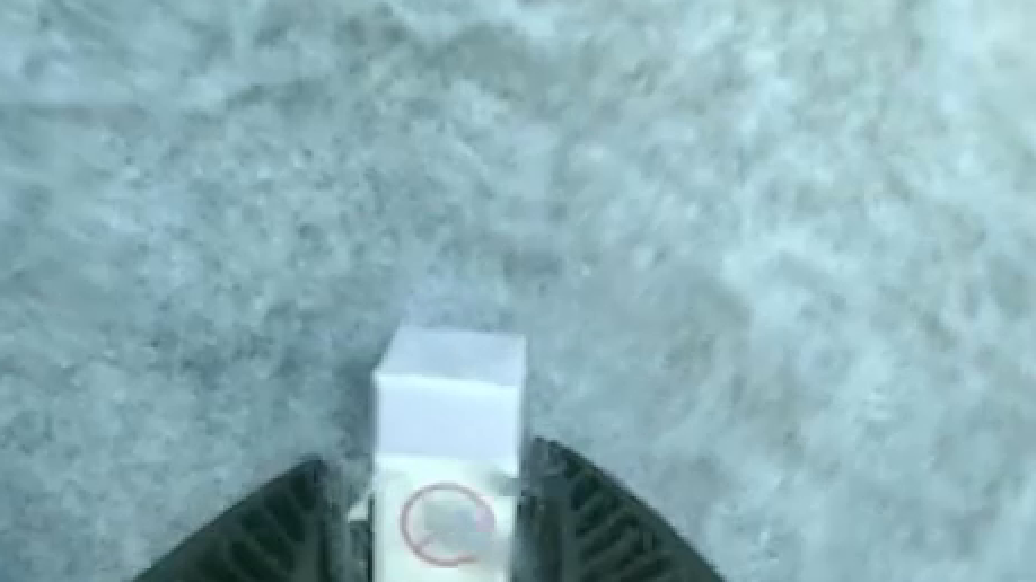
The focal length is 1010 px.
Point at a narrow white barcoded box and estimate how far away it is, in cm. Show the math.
Location: (450, 386)
Edges: (376, 573), (509, 576)
Size in the image = √((509 − 376)² + (576 − 573)²) = 133 px
Physical size ≈ 1.4 cm
Distance from the camera = focal length × physical size ÷ size in the image = 1010 × 1.4 ÷ 133 = 10.6 cm
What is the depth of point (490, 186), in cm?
11.1
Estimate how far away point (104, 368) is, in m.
0.119
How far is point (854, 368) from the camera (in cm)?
11.7
